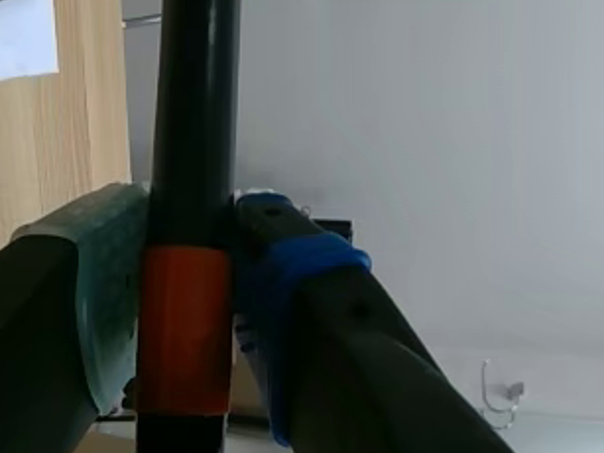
Work out how far the point at (453, 172) is from the camera's viewpoint. Use cm.
183 cm.

I need to know which of the point at (398, 172) and the point at (439, 0) is farther from the camera.
The point at (398, 172).

what depth is the point at (481, 71) at
Use cm.
157 cm.

In this picture, how far from the camera is the point at (490, 121) (cm)?
168 cm.

Relative to the camera, is the point at (518, 406) nearer than the point at (134, 56)? Reply YES or NO.
NO.

Distance from the point at (481, 71) to the point at (490, 121) (cm)?
15 cm.

